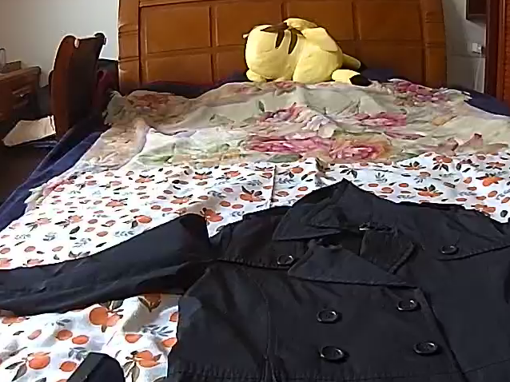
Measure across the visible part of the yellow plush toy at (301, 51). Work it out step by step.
Actual size ≈ 36.5 cm
Endpoints: (245, 51), (341, 51)
Size in the image = 341 − 245 = 96 px
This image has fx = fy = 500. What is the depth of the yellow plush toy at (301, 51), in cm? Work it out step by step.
Depth = focal length × actual size ÷ size in the image = 500 × 36.5 ÷ 96 = 190.1 cm
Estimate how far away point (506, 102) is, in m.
1.814
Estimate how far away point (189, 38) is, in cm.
185.9
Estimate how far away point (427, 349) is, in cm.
43.6
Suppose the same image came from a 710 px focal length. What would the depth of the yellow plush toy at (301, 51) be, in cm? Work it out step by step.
Depth = focal length × actual size ÷ size in the image = 710 × 36.5 ÷ 96 = 269.9 cm
